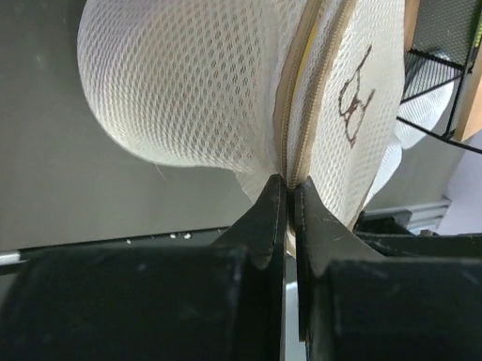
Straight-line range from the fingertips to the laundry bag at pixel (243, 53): 6 cm.
